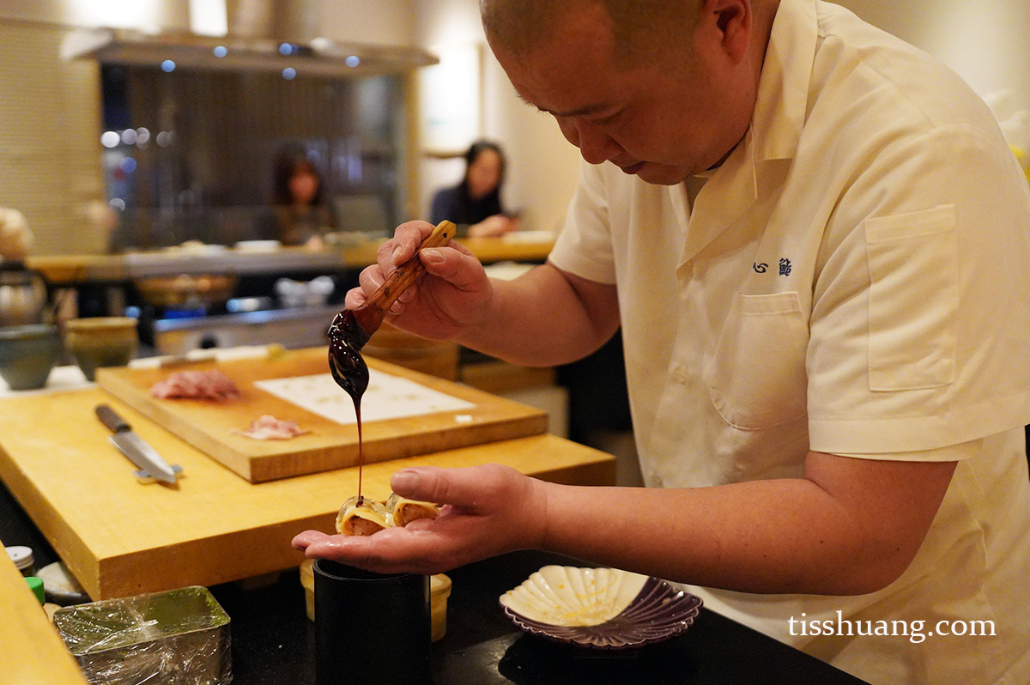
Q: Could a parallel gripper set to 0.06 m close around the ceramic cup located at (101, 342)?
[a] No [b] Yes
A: a
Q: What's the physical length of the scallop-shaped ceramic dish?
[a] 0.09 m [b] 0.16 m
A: b
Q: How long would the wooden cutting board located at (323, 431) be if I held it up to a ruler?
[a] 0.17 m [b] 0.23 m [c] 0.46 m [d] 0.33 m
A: c
